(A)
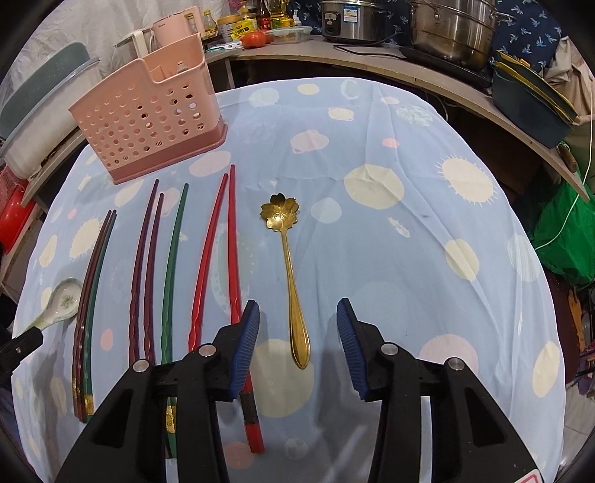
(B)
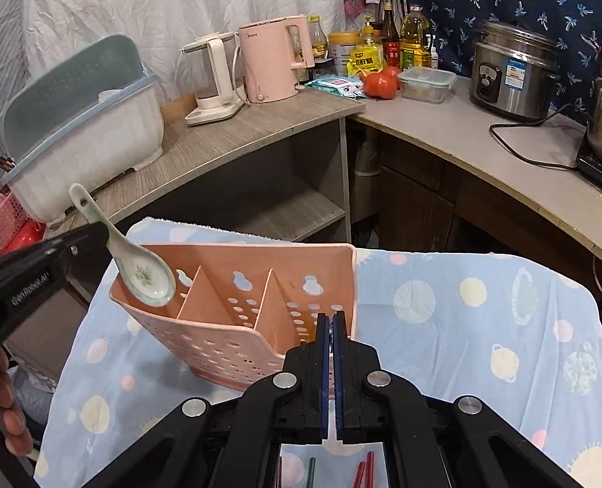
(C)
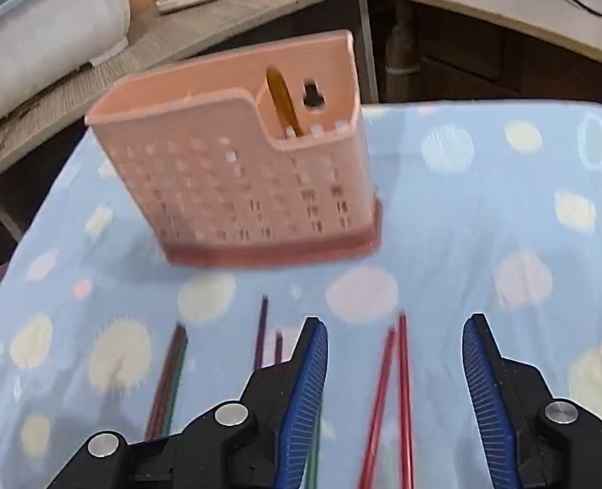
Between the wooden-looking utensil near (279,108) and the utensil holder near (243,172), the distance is 5.7 centimeters.
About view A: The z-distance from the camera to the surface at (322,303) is 14.0 centimeters.
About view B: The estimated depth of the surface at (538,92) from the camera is 47.5 centimeters.
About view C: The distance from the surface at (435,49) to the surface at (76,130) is 71.3 centimeters.
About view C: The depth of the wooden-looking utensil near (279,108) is 30.1 centimeters.
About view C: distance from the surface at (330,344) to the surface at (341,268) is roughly 6.2 centimeters
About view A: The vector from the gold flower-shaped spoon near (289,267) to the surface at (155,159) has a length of 23.0 centimeters.
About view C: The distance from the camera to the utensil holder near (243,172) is 28.1 centimeters.
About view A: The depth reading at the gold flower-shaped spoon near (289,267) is 15.4 centimeters.
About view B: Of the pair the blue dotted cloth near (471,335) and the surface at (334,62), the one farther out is the surface at (334,62).
